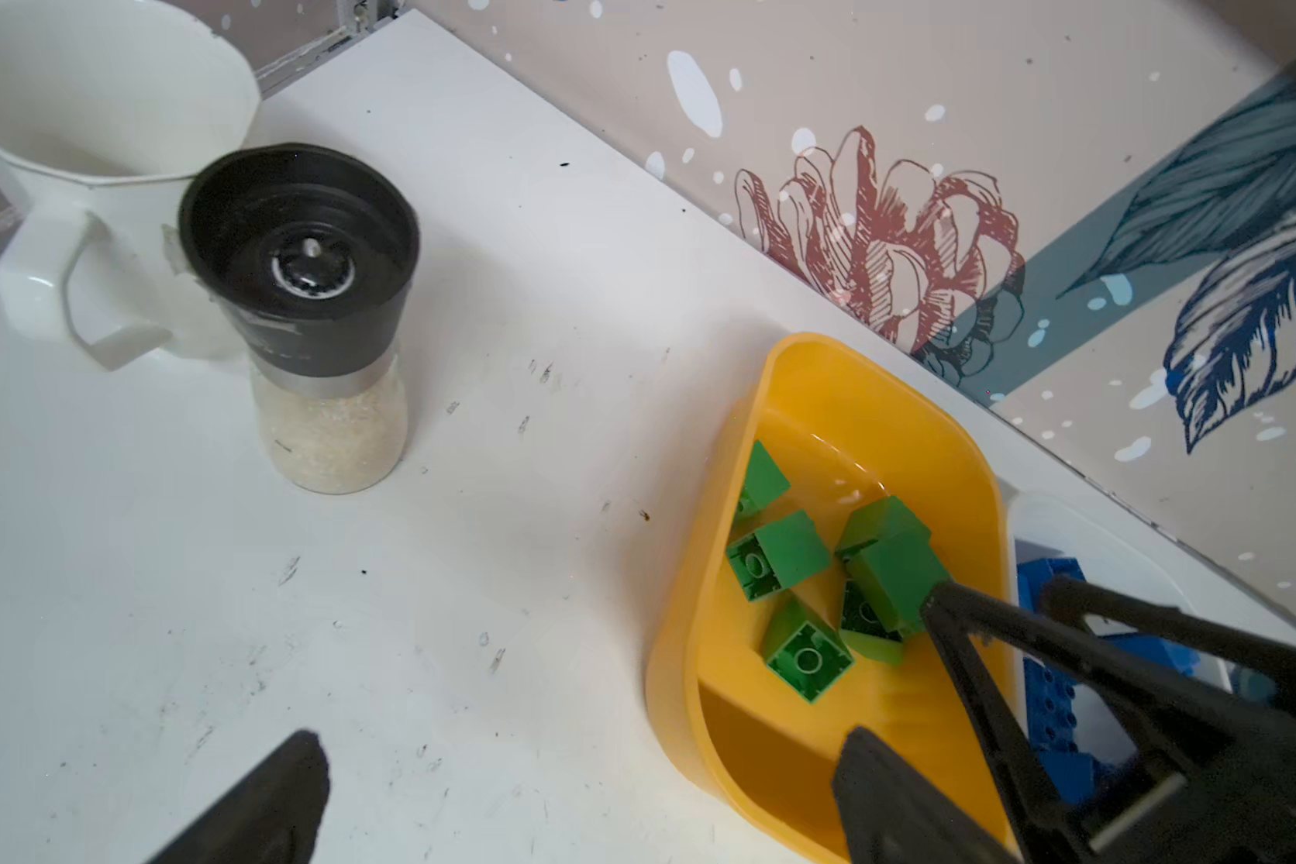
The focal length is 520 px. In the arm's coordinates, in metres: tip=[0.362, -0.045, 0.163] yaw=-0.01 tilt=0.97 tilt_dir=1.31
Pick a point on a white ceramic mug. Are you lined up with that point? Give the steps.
White ceramic mug: at (92, 98)
Where the gripper would land if lowered vertically: (451, 745)
Offset right in the image ≈ -0.162 m
Offset up in the image ≈ 0.202 m
Image right, in the arm's axes = (cos(yaw), sin(yaw)) = (cos(-0.01), sin(-0.01)) = (1.000, -0.010)
Image up, in the arm's axes = (-sin(yaw), cos(yaw)) = (0.010, 1.000)
Move = offset right × image right + offset up × image up = -0.162 × (1.000, -0.010) + 0.202 × (0.010, 1.000) = (-0.160, 0.204) m
New position = tip + move = (0.362, -0.045) + (-0.160, 0.204) = (0.202, 0.159) m
Distance to move = √((-0.160)² + 0.204²) = 0.259 m
Lined up (within 0.02 m)? 0.259 ≥ 0.02, so no
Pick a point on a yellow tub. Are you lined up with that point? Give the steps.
Yellow tub: at (856, 437)
Where the gripper would land if lowered vertically: (451, 745)
Offset right in the image ≈ 0.244 m
Offset up in the image ≈ 0.165 m
Image right, in the arm's axes = (cos(yaw), sin(yaw)) = (cos(-0.01), sin(-0.01)) = (1.000, -0.010)
Image up, in the arm's axes = (-sin(yaw), cos(yaw)) = (0.010, 1.000)
Move = offset right × image right + offset up × image up = 0.244 × (1.000, -0.010) + 0.165 × (0.010, 1.000) = (0.246, 0.163) m
New position = tip + move = (0.362, -0.045) + (0.246, 0.163) = (0.608, 0.118) m
Distance to move = √(0.246² + 0.163²) = 0.295 m
Lined up (within 0.02 m)? 0.295 ≥ 0.02, so no
